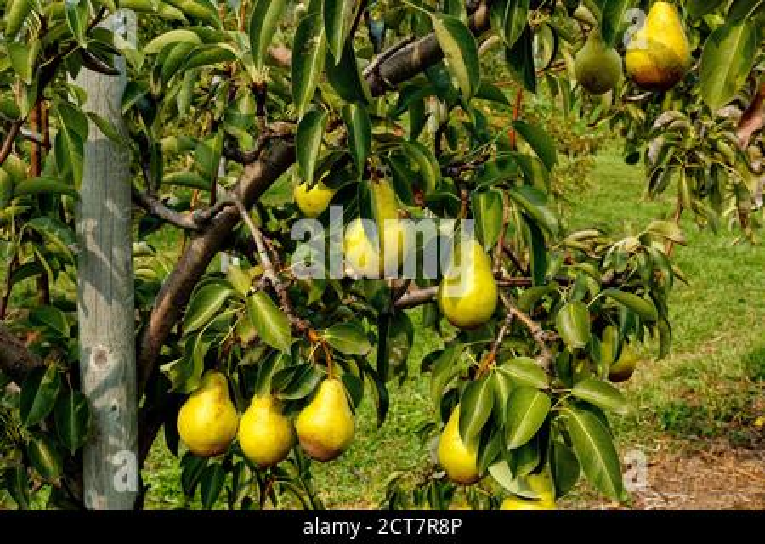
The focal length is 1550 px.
Guess how far the green leaf @ (x=308, y=60) is from the lens. (Unit: m) Leave out the unit.
Answer:
1.53
Estimate how far from the lens the cluster of pear @ (x=266, y=424) is. (Unit: m) Leave out the unit.
Answer:
1.78
distance the wooden post @ (x=107, y=305) and the yellow pear @ (x=376, y=245)
(Unit: m) Leave out the unit.
Answer:
0.35
